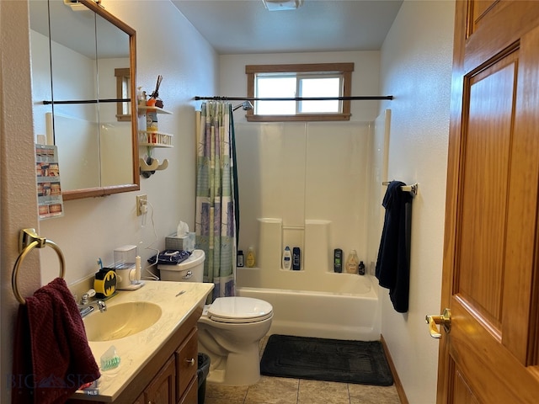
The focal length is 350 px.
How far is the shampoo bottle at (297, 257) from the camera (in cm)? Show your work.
Endpoints: (296, 246), (296, 270)
Real size ≈ 24.1 cm
Size in pixels = 270 − 246 = 24 px
Distance from the camera = focal length × real size / size in pixels = 350 × 24.1 / 24 = 351.5 cm
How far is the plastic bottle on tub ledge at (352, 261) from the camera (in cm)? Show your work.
Endpoints: (354, 249), (350, 273)
Real size ≈ 23.5 cm
Size in pixels = √((354 − 350)² + (273 − 249)²) = 24 px
Distance from the camera = focal length × real size / size in pixels = 350 × 23.5 / 24 = 342.7 cm
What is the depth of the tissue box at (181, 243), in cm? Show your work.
Endpoints: (165, 241), (195, 241)
Real size ≈ 20.2 cm
Size in pixels = 195 − 165 = 30 px
Distance from the camera = focal length × real size / size in pixels = 350 × 20.2 / 30 = 235.7 cm
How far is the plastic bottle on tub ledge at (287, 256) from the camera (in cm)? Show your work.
Endpoints: (287, 245), (287, 269)
Real size ≈ 24.2 cm
Size in pixels = 269 − 245 = 24 px
Distance from the camera = focal length × real size / size in pixels = 350 × 24.2 / 24 = 352.9 cm
